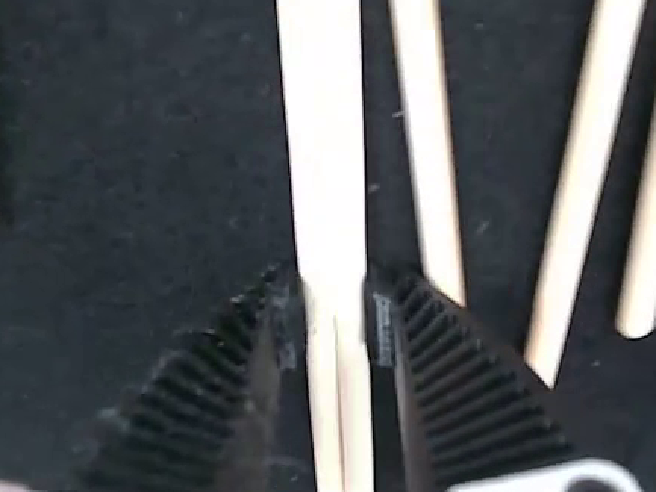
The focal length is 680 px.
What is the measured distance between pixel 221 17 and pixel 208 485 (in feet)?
0.210

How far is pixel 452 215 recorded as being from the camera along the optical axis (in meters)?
0.113

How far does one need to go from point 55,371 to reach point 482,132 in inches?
3.43

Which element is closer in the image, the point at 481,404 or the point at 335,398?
the point at 481,404

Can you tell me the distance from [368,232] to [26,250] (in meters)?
0.057

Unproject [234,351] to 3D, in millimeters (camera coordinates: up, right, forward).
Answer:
(-16, -14, 106)

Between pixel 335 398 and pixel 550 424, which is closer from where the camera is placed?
pixel 550 424

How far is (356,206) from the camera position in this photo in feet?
0.379

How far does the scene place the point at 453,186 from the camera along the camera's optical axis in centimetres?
11.2

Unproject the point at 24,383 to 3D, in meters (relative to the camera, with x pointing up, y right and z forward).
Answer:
(-0.025, -0.054, 0.133)

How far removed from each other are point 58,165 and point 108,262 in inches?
0.71

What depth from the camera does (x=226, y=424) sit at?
0.311 feet

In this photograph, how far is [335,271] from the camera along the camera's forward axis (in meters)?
0.121

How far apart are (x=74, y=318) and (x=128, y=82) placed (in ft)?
0.145

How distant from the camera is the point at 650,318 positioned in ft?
0.385

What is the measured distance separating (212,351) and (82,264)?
0.032 metres

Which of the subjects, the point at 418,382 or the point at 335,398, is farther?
the point at 335,398

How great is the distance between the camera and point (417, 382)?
101 mm

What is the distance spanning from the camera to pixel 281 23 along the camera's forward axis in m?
0.102

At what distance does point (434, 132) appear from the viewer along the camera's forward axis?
106 mm

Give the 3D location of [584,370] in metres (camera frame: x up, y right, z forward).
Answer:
(-0.023, 0.048, 0.125)
